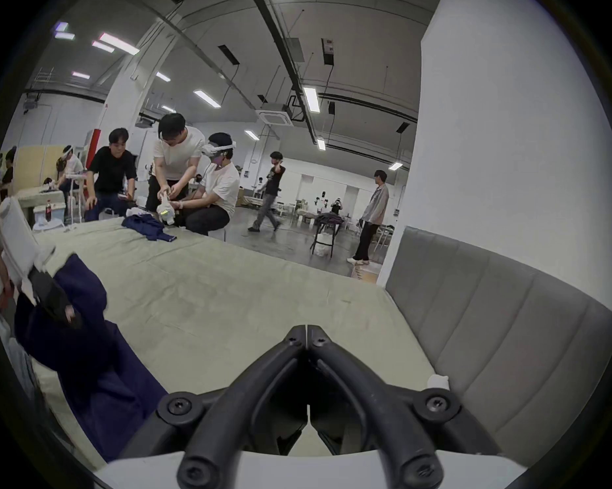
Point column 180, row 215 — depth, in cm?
Estimated at 120.5cm.
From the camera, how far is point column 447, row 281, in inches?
Estimated at 19.3in.
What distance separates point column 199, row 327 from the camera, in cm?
39.0cm.
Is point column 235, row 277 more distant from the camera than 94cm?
no
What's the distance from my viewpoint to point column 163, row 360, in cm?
Somewhere near 25.7cm.
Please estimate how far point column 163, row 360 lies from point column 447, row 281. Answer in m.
They're about 0.793m apart.
